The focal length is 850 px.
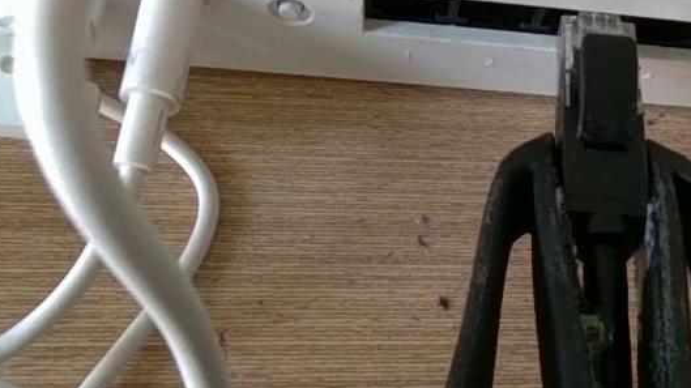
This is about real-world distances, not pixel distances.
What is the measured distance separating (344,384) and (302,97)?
4.9 cm

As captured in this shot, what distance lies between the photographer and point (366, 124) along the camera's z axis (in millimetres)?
146

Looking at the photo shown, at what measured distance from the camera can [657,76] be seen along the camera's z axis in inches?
5.31

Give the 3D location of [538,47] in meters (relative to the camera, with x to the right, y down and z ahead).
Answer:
(0.030, -0.023, 0.131)

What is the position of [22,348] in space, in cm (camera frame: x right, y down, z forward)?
(-4.4, 2.2, 13.2)

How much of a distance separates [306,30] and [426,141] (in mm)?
27

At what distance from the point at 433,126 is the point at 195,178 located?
3.9 cm

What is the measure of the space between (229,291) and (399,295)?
0.083 ft

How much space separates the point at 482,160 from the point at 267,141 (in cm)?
3.5

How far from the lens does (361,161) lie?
143mm

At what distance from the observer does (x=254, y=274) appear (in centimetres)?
13.6

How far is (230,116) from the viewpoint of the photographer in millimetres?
148

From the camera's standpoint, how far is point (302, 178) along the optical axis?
142mm

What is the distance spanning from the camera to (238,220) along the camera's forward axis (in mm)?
140

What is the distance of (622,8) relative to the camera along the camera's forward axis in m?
0.12

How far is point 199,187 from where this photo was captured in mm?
141

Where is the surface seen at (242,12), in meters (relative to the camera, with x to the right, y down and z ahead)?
(-0.015, -0.027, 0.133)
